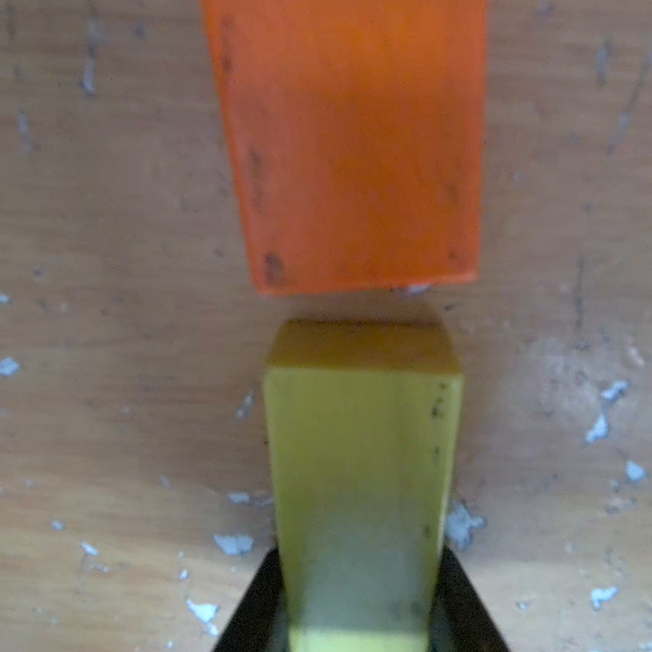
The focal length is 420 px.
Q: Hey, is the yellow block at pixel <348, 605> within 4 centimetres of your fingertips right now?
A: yes
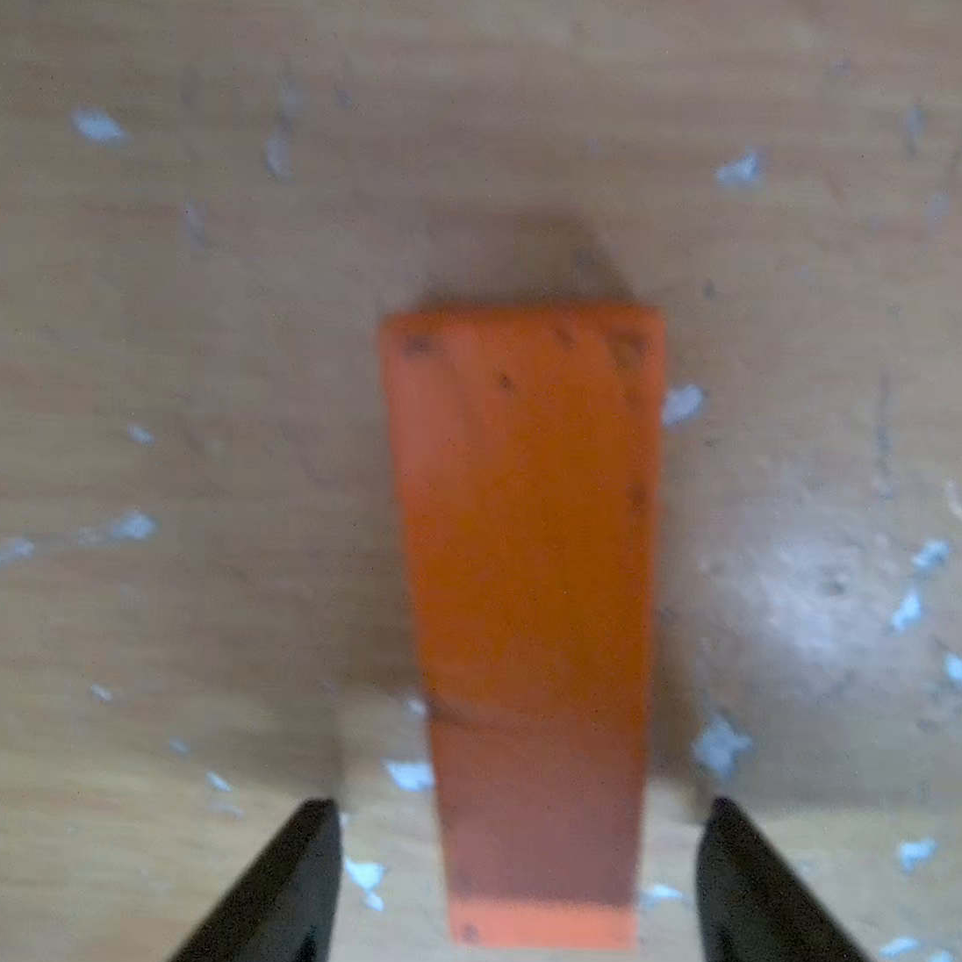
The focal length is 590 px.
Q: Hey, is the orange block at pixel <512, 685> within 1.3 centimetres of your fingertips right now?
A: no
